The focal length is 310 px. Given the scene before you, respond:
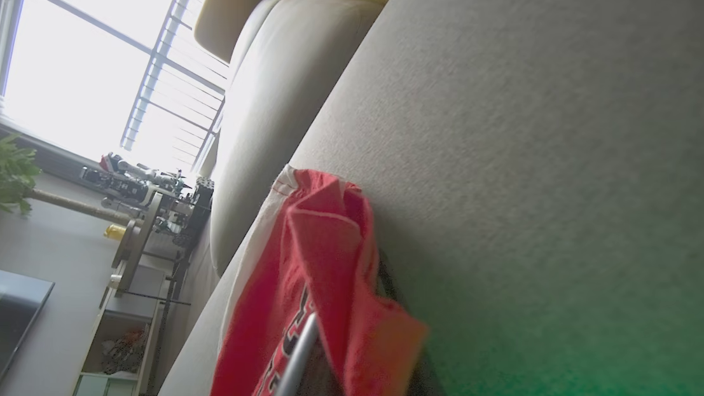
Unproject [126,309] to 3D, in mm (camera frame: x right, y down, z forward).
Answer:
(-1651, 813, 2208)

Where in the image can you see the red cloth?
(330, 261)

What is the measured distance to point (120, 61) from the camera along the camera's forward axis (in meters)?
3.28

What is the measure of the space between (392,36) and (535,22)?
108 millimetres

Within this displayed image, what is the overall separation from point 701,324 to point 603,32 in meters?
0.08

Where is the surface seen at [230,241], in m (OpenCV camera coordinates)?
(-0.225, 0.081, 0.578)

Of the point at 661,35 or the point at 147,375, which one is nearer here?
the point at 661,35

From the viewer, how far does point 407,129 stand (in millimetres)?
147

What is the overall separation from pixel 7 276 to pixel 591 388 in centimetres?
341.0

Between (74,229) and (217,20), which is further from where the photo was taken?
(74,229)

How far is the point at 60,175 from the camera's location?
3.35m

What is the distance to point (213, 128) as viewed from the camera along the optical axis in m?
3.79

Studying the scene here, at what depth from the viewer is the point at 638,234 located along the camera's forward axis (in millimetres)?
66

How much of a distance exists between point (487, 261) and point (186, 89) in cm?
410.4

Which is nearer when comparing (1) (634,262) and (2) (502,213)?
(1) (634,262)

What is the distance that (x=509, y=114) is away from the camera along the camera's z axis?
0.10m

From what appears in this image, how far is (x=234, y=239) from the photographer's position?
0.57 metres

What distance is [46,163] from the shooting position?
3.26 m
